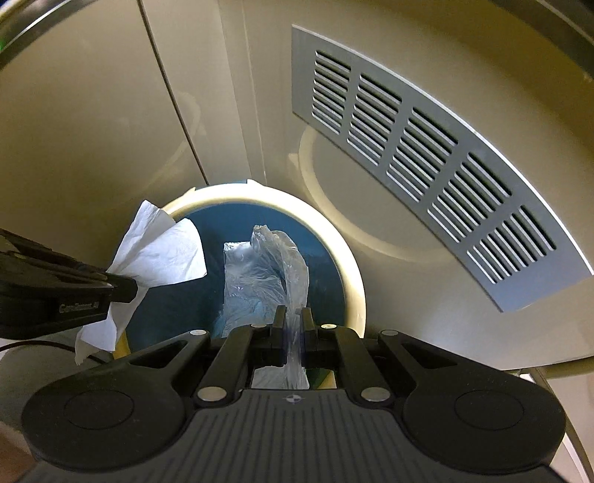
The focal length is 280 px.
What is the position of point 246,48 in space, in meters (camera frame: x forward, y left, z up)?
(0.205, 0.046, 0.184)

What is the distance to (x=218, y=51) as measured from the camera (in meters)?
0.227

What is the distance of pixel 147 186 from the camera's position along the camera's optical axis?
0.303m

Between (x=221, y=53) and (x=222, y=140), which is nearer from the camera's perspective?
(x=221, y=53)

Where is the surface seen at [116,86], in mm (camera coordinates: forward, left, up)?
(182, 165, 148)

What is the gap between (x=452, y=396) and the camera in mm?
49

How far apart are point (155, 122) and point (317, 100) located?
17.7cm

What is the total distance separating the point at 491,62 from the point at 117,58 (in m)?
0.267

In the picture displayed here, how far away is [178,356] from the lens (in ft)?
0.230

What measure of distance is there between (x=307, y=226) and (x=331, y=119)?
138 mm

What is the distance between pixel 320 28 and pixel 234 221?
260 millimetres

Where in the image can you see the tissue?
[159, 252]

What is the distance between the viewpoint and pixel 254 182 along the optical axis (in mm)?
328

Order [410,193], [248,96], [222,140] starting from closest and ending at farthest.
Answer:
[410,193]
[248,96]
[222,140]

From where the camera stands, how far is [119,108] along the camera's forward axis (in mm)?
202

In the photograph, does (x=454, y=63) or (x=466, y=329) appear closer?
(x=454, y=63)

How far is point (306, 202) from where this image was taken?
0.334 m

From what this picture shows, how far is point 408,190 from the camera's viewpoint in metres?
0.175
